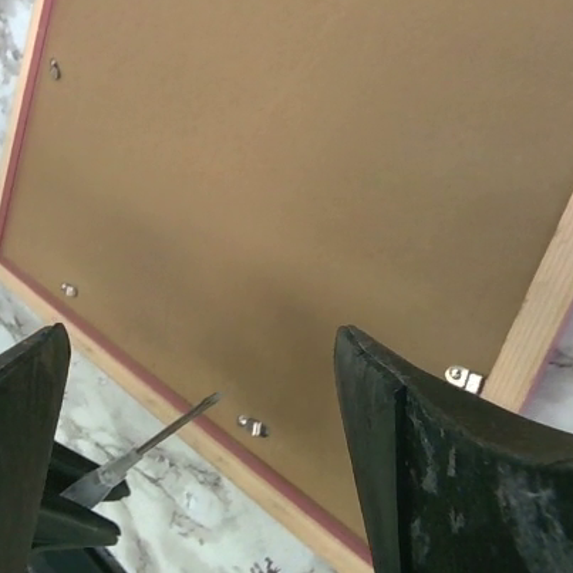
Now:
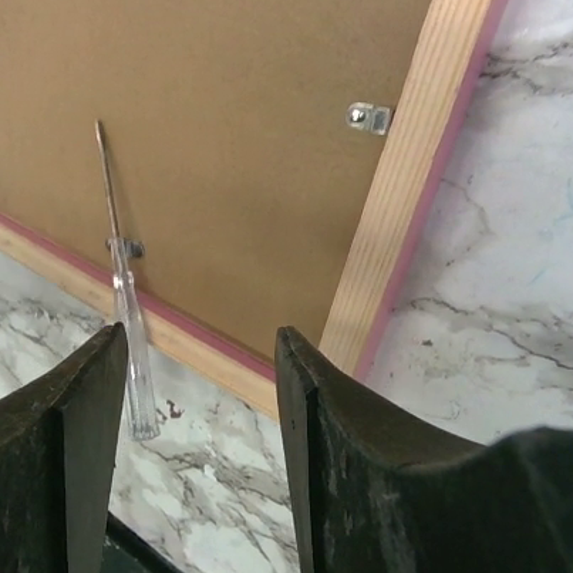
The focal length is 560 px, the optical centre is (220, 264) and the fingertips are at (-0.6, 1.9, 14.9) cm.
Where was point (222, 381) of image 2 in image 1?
[320, 552]
